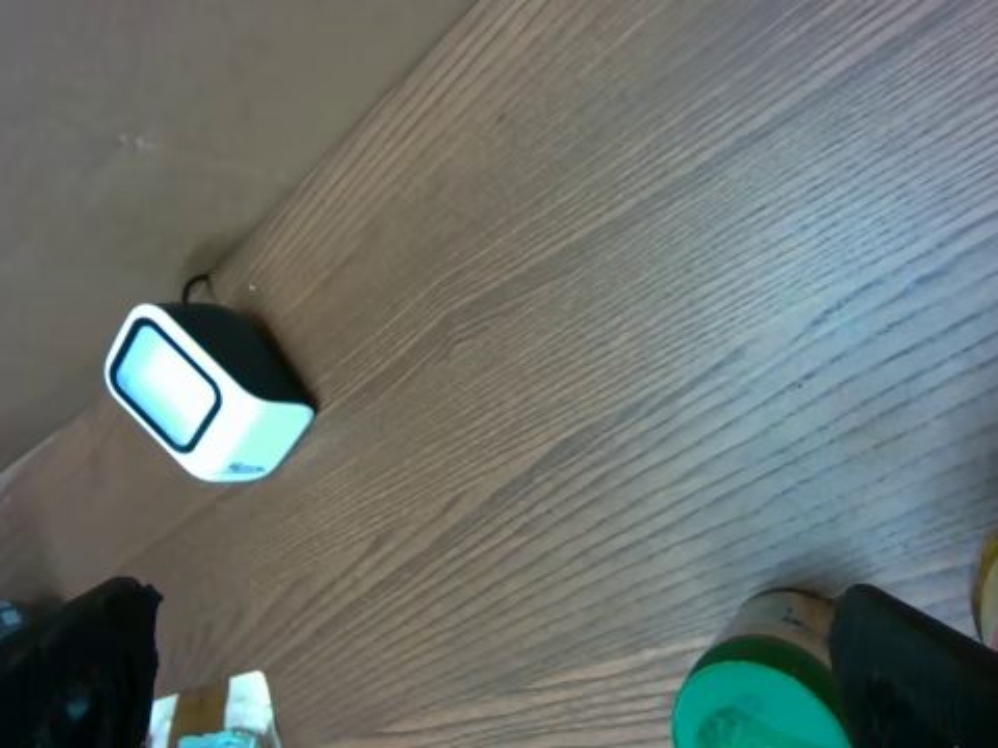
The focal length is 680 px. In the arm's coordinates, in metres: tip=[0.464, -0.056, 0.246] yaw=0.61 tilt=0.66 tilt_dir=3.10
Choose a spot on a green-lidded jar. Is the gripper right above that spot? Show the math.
Green-lidded jar: pixel (757, 703)
Where the gripper would land: (801, 430)
Gap right in the picture ≈ 0.000 m
Gap up in the picture ≈ -0.091 m
Picture right, in the arm's axes = (cos(yaw), sin(yaw)) = (cos(0.61), sin(0.61)) = (0.820, 0.573)
Picture up, in the arm's axes = (-sin(yaw), cos(yaw)) = (-0.573, 0.820)
Move = gap right × picture right + gap up × picture up = 0.000 × (0.820, 0.573) + (-0.091) × (-0.573, 0.820) = (0.052, -0.075) m
Goal = tip + move = (0.464, -0.056) + (0.052, -0.075) = (0.516, -0.131) m
Distance to move = √(0.052² + (-0.075)²) = 0.091 m
Lined up (within 0.02 m)? 0.091 ≥ 0.02, so no
